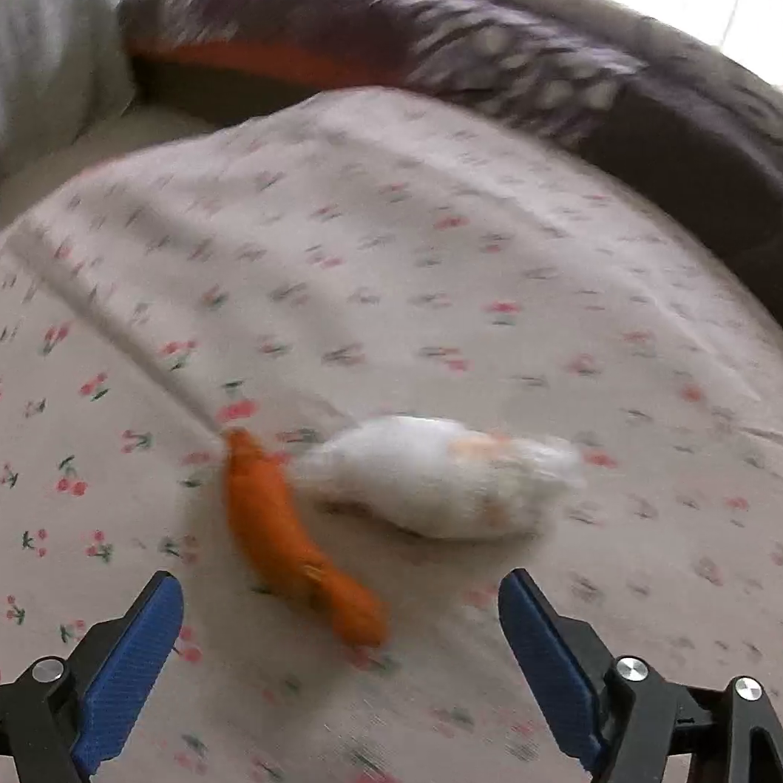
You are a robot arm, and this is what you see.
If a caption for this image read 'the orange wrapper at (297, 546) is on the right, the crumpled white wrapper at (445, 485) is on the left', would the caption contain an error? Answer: yes
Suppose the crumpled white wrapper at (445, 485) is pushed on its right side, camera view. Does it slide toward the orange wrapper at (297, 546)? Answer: yes
